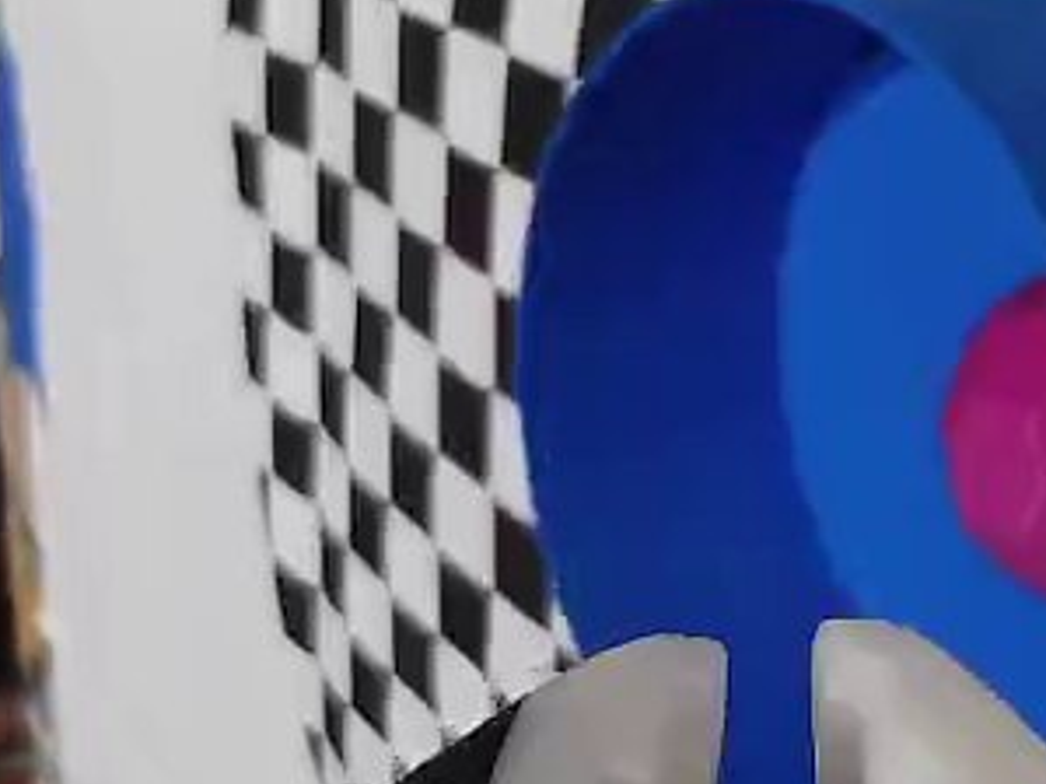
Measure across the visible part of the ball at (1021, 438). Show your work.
Actual size ≈ 3.3 cm
Endpoints: (1004, 297), (1040, 593)
Apparent size = √((1040 - 1004)² + (593 - 297)²) = 298 px
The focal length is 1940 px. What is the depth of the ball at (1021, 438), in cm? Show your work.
Depth = focal length · actual size / apparent size = 1940 · 3.3 / 298 = 21.5 cm
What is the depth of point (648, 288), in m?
0.24
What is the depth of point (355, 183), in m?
0.37
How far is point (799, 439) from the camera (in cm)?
26.0
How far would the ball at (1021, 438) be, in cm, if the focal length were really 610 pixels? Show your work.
Depth = focal length · actual size / apparent size = 610 · 3.3 / 298 = 6.8 cm
